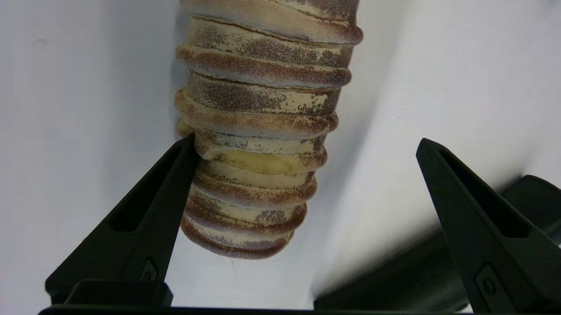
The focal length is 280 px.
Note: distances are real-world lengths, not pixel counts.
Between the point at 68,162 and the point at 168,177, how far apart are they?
0.093m

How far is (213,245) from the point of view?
0.127 metres

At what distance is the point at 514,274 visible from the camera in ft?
0.232

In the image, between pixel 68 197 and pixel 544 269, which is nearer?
pixel 544 269

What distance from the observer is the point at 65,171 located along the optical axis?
0.152 meters

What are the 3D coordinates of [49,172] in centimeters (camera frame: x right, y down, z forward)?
(-12.4, 0.7, 15.0)

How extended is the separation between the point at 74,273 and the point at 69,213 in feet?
0.394

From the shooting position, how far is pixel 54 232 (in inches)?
6.42

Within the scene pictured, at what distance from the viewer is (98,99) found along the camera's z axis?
0.466 ft

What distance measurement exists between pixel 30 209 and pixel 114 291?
14.0 cm

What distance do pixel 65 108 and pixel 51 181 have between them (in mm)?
43

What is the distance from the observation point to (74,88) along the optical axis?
0.138 metres

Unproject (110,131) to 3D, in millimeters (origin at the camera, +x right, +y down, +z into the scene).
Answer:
(-90, -15, 149)

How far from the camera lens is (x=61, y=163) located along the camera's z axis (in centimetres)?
15.0

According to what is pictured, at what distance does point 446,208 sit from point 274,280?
0.494 ft

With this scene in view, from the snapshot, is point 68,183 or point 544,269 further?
point 68,183

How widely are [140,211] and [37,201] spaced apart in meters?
0.110

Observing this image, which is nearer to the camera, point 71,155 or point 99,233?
point 99,233

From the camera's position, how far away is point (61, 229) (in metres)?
0.163

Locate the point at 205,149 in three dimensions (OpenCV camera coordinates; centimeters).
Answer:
(-3.1, -0.4, 11.4)

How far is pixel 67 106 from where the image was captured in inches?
5.52
